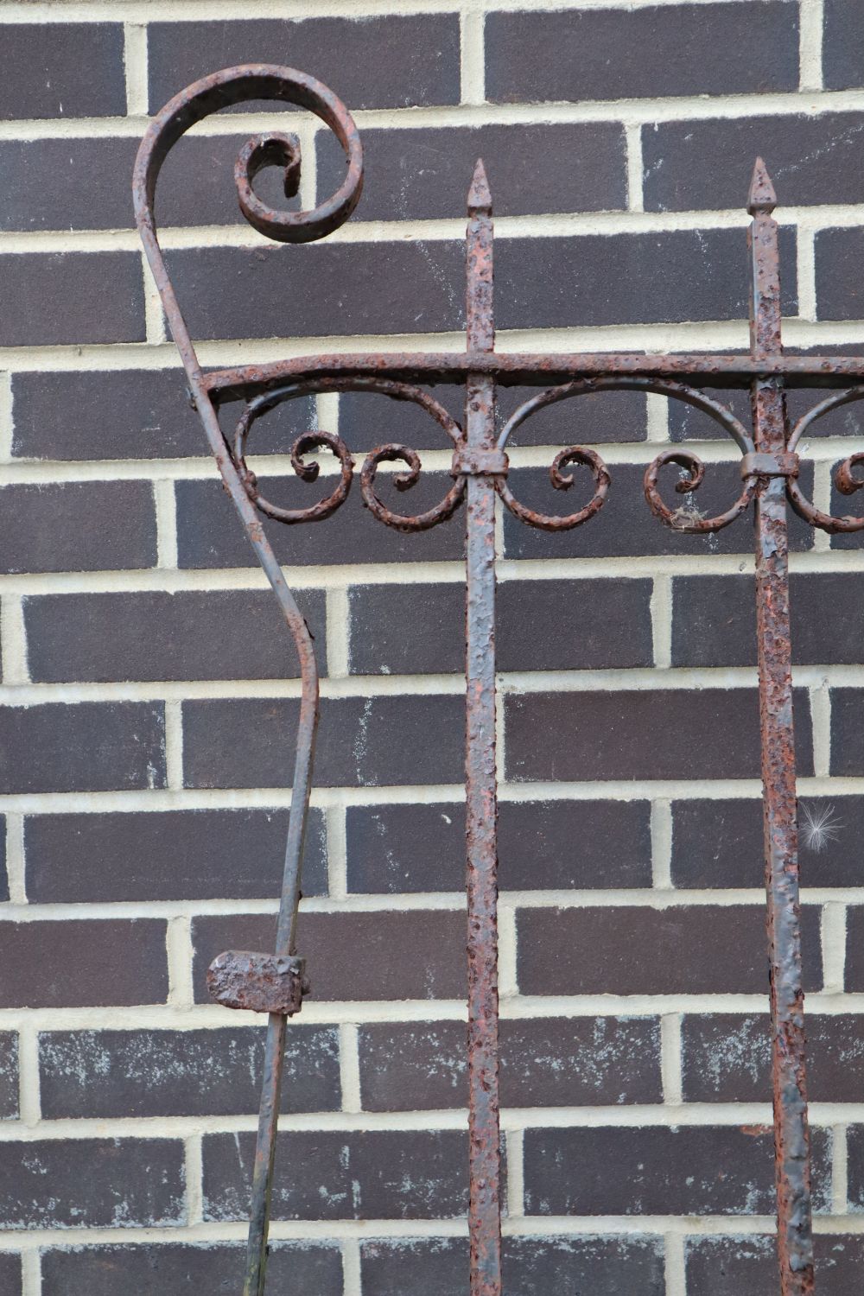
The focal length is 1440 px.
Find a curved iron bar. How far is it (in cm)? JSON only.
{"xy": [653, 468], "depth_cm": 101.9}
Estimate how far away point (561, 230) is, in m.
1.27
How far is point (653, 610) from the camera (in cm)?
127.4
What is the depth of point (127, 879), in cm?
128.0
